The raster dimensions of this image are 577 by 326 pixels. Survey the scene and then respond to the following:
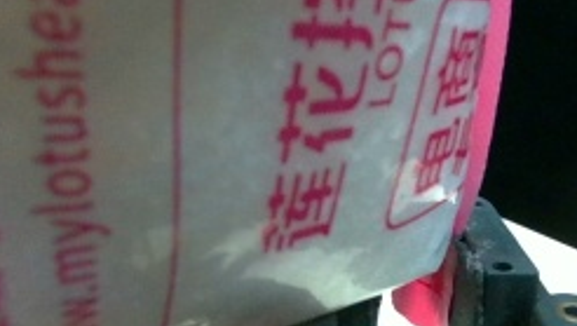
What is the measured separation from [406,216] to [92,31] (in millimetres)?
44

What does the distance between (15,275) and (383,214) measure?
40 millimetres

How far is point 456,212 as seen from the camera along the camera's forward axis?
75 millimetres

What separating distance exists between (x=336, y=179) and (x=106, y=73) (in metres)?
0.026

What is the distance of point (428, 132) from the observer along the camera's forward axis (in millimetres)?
61

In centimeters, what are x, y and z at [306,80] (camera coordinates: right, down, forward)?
(0.2, -0.8, 5.0)

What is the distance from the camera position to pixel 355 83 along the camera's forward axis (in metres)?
0.053

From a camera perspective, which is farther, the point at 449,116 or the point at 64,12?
the point at 449,116

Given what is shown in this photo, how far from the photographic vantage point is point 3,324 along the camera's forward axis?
2.02 inches

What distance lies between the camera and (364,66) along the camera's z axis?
0.052 metres

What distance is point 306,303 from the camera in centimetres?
6.6

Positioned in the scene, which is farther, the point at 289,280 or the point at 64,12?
the point at 289,280

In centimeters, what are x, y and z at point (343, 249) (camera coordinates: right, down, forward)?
(0.7, 1.1, 6.5)

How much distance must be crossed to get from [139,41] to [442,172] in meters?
0.041

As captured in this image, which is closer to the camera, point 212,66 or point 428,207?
point 212,66

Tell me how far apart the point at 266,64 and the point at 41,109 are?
0.061 feet

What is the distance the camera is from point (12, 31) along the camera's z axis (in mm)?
41

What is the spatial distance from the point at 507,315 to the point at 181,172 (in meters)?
0.052

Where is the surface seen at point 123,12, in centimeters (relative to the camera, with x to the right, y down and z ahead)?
(-1.2, -1.1, 4.2)

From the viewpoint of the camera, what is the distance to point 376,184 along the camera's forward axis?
62mm

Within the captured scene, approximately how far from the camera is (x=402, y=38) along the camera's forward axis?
0.171ft
